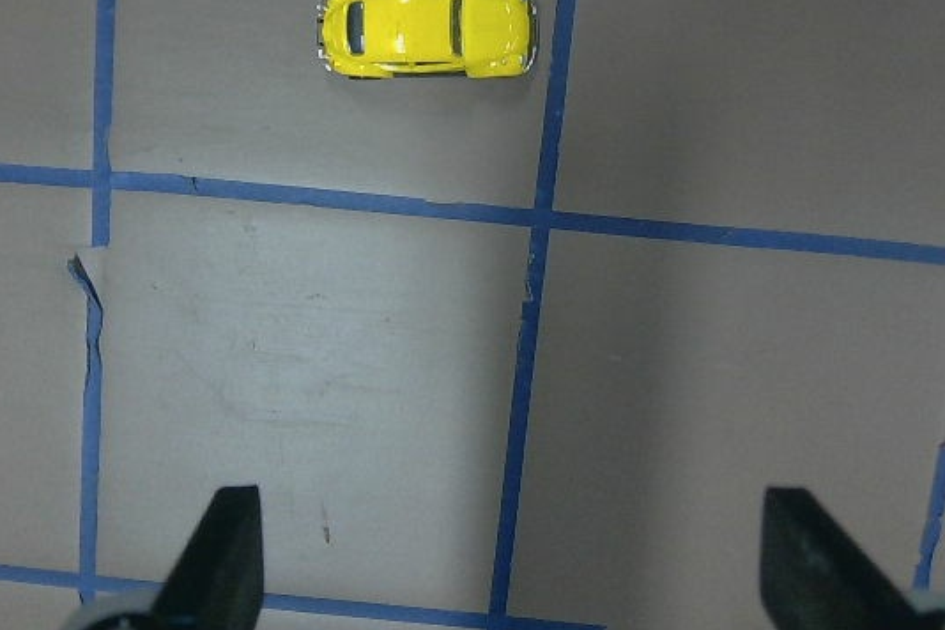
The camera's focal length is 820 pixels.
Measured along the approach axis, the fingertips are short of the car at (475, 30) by 10.1 inches.
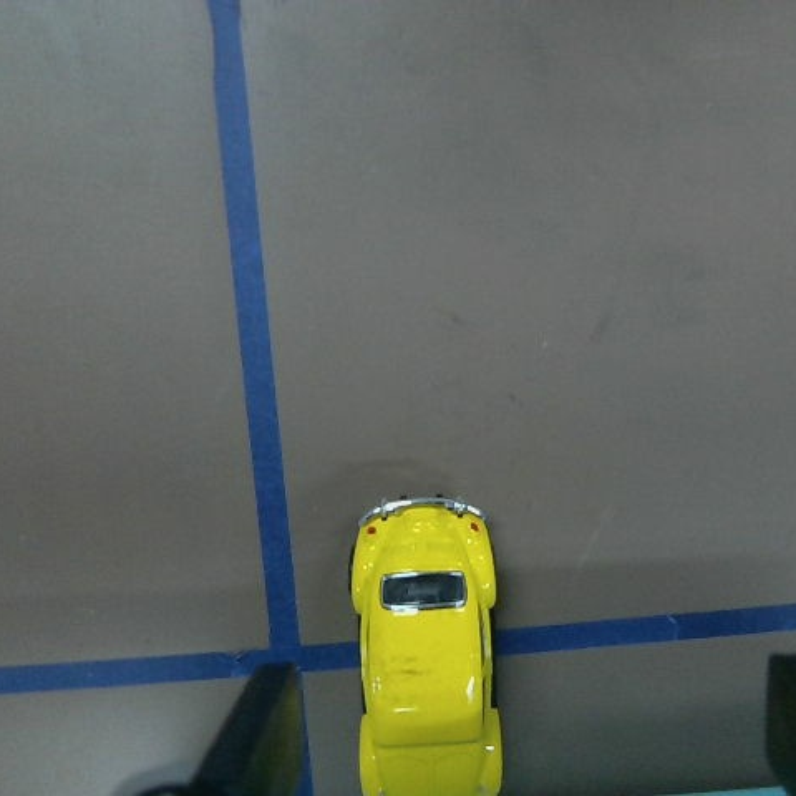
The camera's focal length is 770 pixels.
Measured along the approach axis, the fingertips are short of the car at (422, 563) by 3.2 inches.
